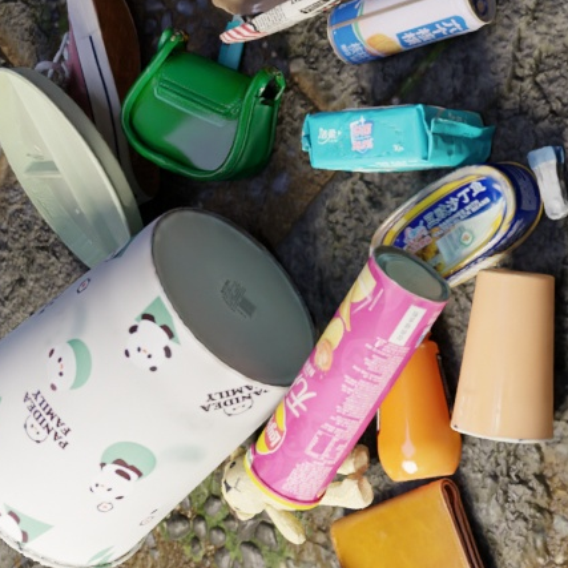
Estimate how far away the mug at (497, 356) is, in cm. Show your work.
Edges: (507, 269), (504, 442)
Real span across the view ≈ 13.2 cm
Span in pixels = √((507 − 504)² + (442 − 269)²) = 173 px
Focal length ≈ 1220 px
Distance = focal length × real span ÷ span in pixels = 1220 × 13.2 ÷ 173 = 93.1 cm
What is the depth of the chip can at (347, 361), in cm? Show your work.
Edges: (420, 259), (273, 499)
Real span across the view ≈ 21.9 cm
Span in pixels = √((420 − 273)² + (499 − 259)²) = 281 px
Distance = focal length × real span ÷ span in pixels = 1220 × 21.9 ÷ 281 = 95.1 cm
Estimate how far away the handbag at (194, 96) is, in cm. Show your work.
Edges: (128, 90), (273, 148)
Real span across the view ≈ 14.0 cm
Span in pixels = √((273 − 128)² + (148 − 90)²) = 156 px
Distance = focal length × real span ÷ span in pixels = 1220 × 14.0 ÷ 156 = 109.5 cm
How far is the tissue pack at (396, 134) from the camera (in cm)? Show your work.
Edges: (301, 145), (493, 133)
Real span across the view ≈ 15.4 cm
Span in pixels = √((493 − 301)² + (145 − 133)²) = 192 px
Distance = focal length × real span ÷ span in pixels = 1220 × 15.4 ÷ 192 = 97.9 cm
